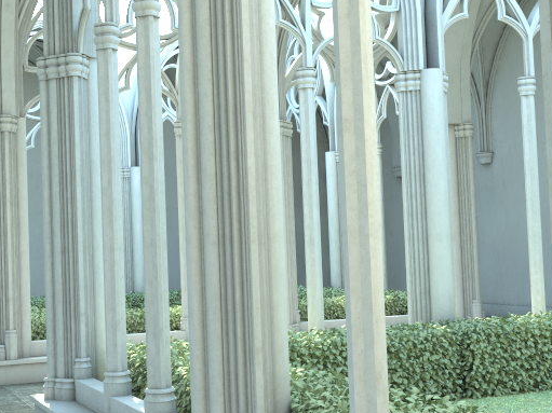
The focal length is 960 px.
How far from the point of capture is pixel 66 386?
10.0 metres

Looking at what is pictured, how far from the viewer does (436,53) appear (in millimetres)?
12336

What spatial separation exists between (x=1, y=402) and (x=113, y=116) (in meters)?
5.30

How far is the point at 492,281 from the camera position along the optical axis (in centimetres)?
2408

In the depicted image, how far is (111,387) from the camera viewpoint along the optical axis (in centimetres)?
874

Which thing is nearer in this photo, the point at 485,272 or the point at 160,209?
the point at 160,209

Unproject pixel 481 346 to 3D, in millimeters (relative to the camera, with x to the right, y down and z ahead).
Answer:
(2355, 1617, 11196)

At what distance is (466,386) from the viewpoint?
11248 mm

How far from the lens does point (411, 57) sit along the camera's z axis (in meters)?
12.2

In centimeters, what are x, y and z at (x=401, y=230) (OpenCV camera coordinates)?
(358, 68, 2778)

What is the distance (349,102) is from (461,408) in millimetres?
2053

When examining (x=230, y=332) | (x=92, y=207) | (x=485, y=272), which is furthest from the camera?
(x=485, y=272)

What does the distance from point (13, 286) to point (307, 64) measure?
5.89 meters

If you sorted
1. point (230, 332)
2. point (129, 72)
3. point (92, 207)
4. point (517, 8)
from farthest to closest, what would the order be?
1. point (129, 72)
2. point (517, 8)
3. point (92, 207)
4. point (230, 332)

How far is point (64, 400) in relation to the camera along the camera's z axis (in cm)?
1003

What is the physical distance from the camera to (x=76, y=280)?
1009 cm

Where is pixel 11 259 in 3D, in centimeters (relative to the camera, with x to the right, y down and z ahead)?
(-400, 80, 1427)

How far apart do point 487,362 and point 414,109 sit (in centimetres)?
327

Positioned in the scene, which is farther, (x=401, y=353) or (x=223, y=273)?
(x=401, y=353)

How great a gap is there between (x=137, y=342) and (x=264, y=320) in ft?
31.7

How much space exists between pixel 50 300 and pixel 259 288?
16.1 ft

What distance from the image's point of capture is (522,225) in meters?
23.0

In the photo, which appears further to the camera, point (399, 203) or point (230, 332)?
point (399, 203)
